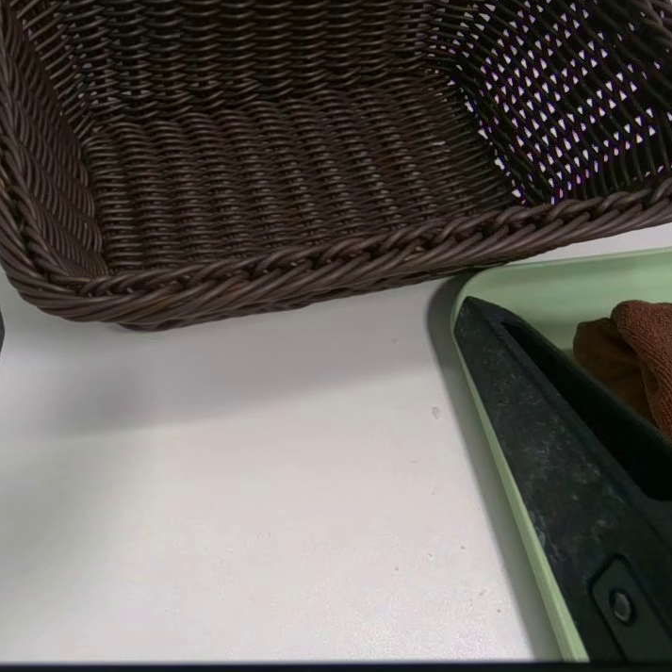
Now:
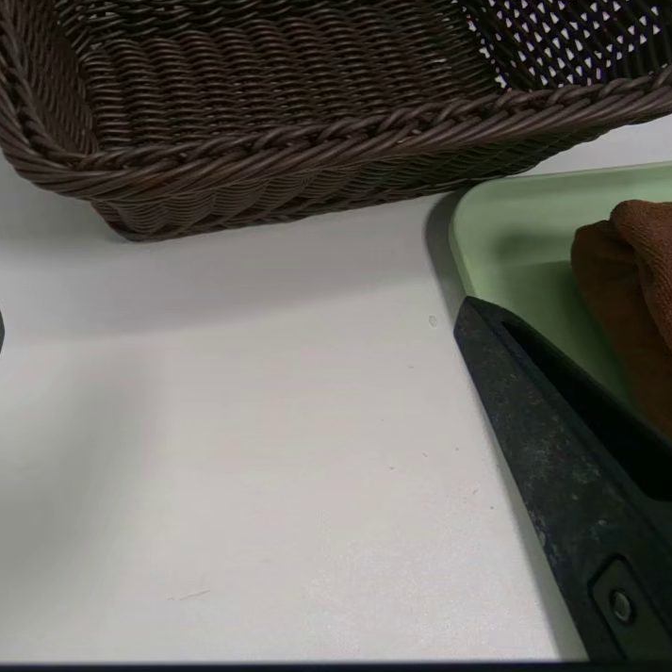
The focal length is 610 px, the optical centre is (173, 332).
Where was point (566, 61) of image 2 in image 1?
[564, 151]
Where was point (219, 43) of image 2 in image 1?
[220, 126]
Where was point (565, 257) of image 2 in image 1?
[567, 347]
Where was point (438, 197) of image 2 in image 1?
[441, 282]
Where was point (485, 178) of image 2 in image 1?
[486, 266]
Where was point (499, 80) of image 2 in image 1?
[497, 163]
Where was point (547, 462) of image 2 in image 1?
on the gripper
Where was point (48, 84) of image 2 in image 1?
[51, 185]
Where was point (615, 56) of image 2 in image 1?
[612, 151]
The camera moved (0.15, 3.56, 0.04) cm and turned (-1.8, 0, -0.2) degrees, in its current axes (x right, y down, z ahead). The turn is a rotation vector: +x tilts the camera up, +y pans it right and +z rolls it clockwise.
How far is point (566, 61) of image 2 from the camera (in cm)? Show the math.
In image 1: (564, 151)
Lens distortion: small
With the camera's turn undone = (564, 151) rotated by (1.8, 0, 0.2) degrees = (569, 131)
Parallax in y = 131 − 61 = 70 px
Pixels from centre = 131 − 332 = -201 px
Depth = (focal length × move down − pixels from centre × move ahead) ÷ parallax = (610 × 3.56 − (-201) × 0.04) ÷ 70 = (2171.6 − (-8.04)) ÷ 70 = 2179.64 ÷ 70 = 31.1 cm
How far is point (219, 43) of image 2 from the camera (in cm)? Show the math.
In image 1: (220, 126)
Lens distortion: small
With the camera's turn undone = (220, 126) rotated by (1.8, 0, 0.2) degrees = (221, 105)
Parallax in y = 105 − 43 = 62 px
Pixels from centre = 105 − 332 = -227 px
Depth = (focal length × move down − pixels from centre × move ahead) ÷ parallax = (610 × 3.56 − (-227) × 0.04) ÷ 62 = (2171.6 − (-9.08)) ÷ 62 = 2180.68 ÷ 62 = 35.2 cm
